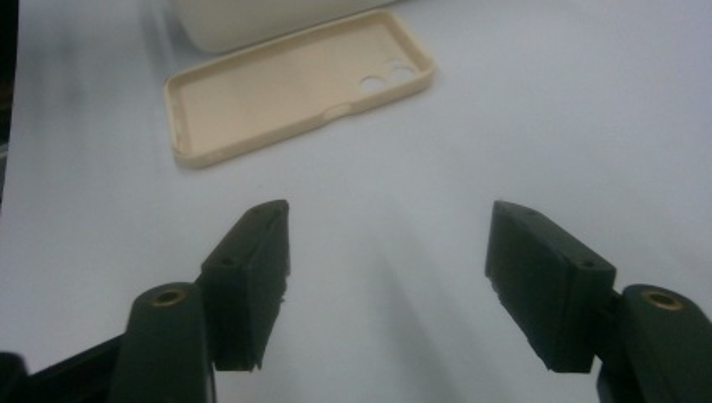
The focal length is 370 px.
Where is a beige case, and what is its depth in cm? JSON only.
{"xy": [341, 68], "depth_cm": 24.5}
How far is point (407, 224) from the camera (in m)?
0.184
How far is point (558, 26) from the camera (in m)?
0.251
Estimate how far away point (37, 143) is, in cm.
23.3
